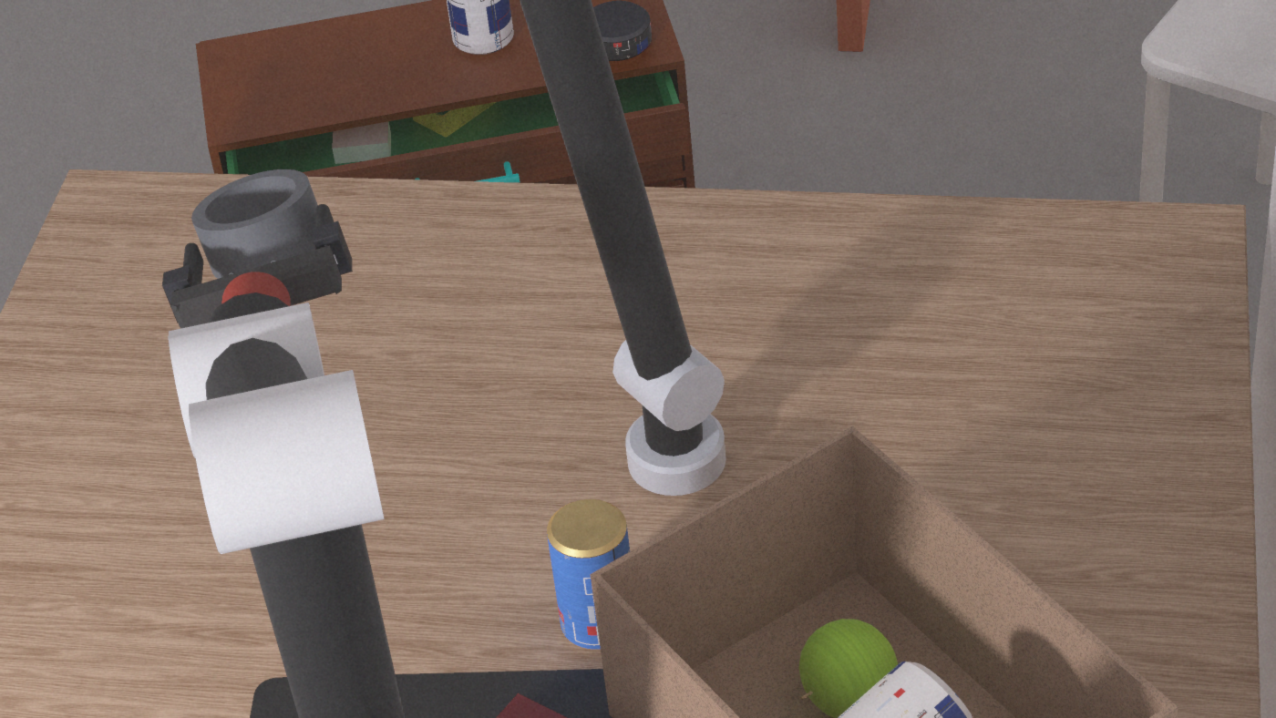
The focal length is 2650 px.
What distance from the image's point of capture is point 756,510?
84.15 inches

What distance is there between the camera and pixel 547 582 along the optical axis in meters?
2.293

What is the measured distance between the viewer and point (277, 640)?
175.6cm

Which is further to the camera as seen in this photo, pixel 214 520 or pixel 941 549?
pixel 941 549

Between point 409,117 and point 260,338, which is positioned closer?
point 260,338

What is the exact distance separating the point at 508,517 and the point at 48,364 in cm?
51.5

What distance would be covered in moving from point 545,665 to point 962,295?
584 mm

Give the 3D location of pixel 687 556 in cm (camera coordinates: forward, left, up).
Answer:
(211.6, -4.0, -15.8)

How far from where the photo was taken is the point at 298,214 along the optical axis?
6.846 ft

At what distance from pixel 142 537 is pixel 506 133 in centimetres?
102.3

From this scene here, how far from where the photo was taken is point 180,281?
6.662 feet

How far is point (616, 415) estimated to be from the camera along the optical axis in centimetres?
244.1

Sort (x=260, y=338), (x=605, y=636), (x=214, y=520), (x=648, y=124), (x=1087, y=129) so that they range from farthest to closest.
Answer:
(x=1087, y=129) > (x=648, y=124) > (x=605, y=636) > (x=260, y=338) > (x=214, y=520)

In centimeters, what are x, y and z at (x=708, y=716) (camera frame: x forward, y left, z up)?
(198.4, -5.3, -26.8)

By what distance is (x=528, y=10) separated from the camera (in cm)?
198.3

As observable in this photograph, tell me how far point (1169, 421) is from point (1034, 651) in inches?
15.74

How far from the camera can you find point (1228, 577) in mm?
2234
